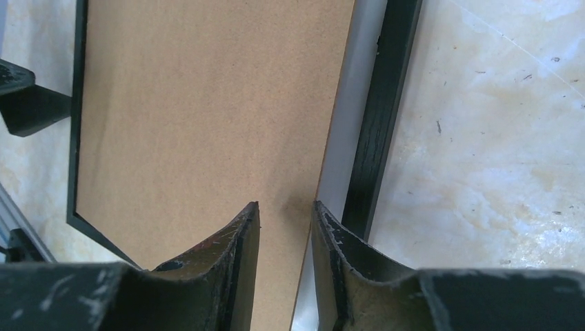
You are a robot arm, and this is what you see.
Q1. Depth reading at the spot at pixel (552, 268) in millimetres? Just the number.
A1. 141

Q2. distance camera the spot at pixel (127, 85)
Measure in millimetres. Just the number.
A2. 278

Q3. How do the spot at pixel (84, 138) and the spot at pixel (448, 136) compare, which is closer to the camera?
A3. spot at pixel (448, 136)

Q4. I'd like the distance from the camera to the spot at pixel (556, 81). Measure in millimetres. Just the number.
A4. 136

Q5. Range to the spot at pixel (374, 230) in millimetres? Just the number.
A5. 182

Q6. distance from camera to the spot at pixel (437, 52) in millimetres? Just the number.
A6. 160

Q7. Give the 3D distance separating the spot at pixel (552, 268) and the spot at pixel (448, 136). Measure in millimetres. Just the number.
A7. 79

